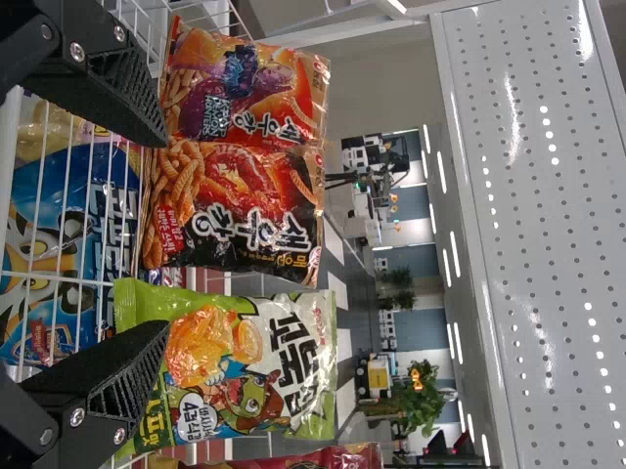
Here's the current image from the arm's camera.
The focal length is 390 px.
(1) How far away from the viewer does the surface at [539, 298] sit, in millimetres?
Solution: 405 millimetres
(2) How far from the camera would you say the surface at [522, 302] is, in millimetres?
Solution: 407 millimetres
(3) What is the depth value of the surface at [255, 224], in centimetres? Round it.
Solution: 43 centimetres
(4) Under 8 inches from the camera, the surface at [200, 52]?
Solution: No
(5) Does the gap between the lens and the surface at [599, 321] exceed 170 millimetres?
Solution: Yes
